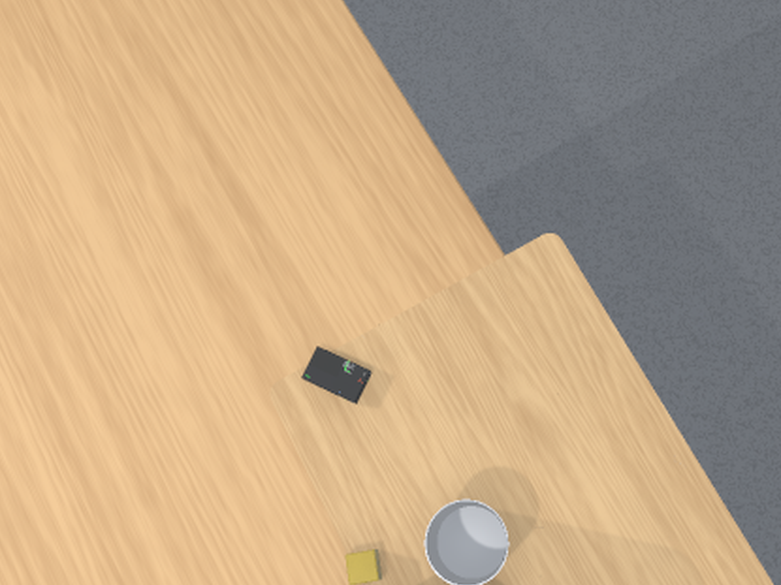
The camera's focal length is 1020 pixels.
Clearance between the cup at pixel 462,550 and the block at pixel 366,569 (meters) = 0.05
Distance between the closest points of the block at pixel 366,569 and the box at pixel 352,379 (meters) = 0.12
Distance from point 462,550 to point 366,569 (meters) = 0.08
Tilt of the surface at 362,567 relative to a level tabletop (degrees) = 0
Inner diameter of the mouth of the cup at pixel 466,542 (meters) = 0.06
